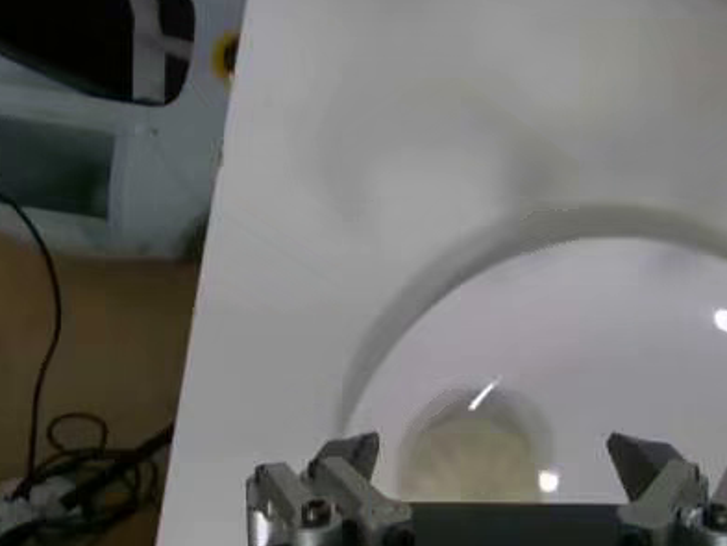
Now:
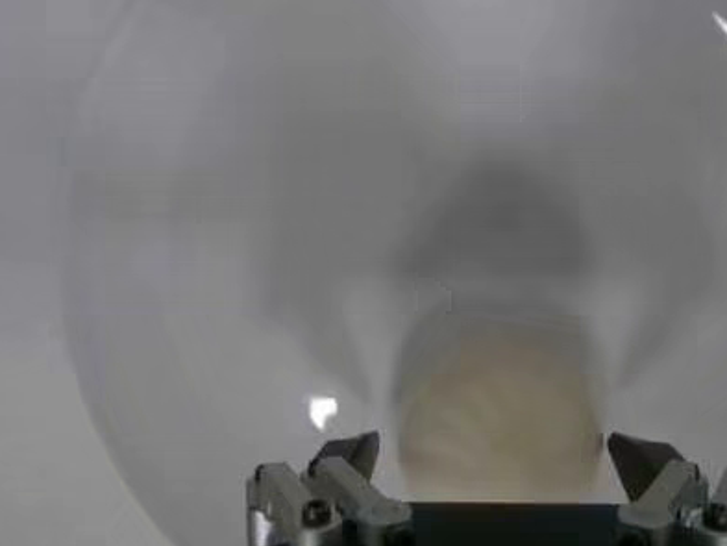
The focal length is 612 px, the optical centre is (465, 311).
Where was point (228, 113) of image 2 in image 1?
[452, 394]
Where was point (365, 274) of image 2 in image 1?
hidden
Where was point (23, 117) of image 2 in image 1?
[310, 370]
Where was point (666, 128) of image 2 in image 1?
out of view
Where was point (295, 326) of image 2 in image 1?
hidden
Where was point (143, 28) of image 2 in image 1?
[410, 337]
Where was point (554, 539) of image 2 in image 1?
on the gripper
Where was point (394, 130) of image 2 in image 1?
[561, 417]
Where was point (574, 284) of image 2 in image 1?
hidden
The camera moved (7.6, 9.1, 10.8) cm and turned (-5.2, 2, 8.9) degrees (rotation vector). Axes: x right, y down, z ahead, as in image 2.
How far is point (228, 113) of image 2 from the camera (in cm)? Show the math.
Same point in image 1: (452, 394)
Lens distortion: small
Without the rotation = (452, 394) rotated by (5.2, -2, -8.9) degrees = (439, 341)
Shift in y = 341 - 113 = 228 px
Pixels from centre = 341 - 311 = 30 px
Depth = (focal length · move down - pixels from centre · move ahead) / shift = (612 · 9.1 - 30 · 10.8) / 228 = (5569.2 - 324) / 228 = 5245.2 / 228 = 23.0 cm
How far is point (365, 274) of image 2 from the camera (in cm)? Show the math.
Same point in image 1: hidden, so can't triangulate
Estimated depth ≈ 24.3 cm
